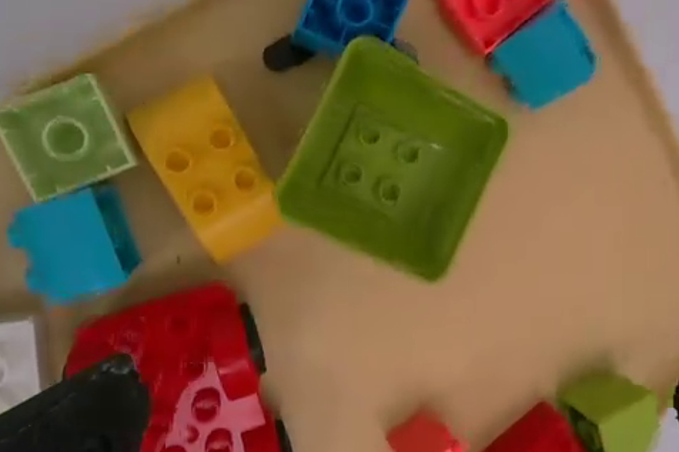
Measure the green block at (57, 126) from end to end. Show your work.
Physical span ~ 3.2 cm
Endpoints: (41, 90), (83, 184)
Span in pixels = sqrt((83 - 41)**2 + (184 - 90)**2) = 103 px
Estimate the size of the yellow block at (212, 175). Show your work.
Physical span ~ 6.1 cm
Endpoints: (168, 96), (251, 245)
Span in pixels = sqrt((251 - 168)**2 + (245 - 96)**2) = 171 px
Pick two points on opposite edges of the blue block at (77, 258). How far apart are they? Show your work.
Physical span ~ 3.2 cm
Endpoints: (57, 197), (89, 294)
Span in pixels = sqrt((89 - 57)**2 + (294 - 197)**2) = 102 px
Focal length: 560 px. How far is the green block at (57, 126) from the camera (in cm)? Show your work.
Distance from the camera = focal length * physical span / span in pixels = 560 * 3.2 / 103 = 17.4 cm
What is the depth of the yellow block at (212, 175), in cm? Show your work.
Distance from the camera = focal length * physical span / span in pixels = 560 * 6.1 / 171 = 20.0 cm
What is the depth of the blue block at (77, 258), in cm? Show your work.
Distance from the camera = focal length * physical span / span in pixels = 560 * 3.2 / 102 = 17.6 cm
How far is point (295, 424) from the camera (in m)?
0.226
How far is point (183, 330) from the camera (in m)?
0.194
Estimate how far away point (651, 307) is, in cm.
27.7
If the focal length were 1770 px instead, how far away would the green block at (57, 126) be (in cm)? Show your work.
Distance from the camera = focal length * physical span / span in pixels = 1770 * 3.2 / 103 = 55.0 cm
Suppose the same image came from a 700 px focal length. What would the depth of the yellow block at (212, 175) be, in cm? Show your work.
Distance from the camera = focal length * physical span / span in pixels = 700 * 6.1 / 171 = 25.0 cm
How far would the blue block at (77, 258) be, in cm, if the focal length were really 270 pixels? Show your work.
Distance from the camera = focal length * physical span / span in pixels = 270 * 3.2 / 102 = 8.5 cm
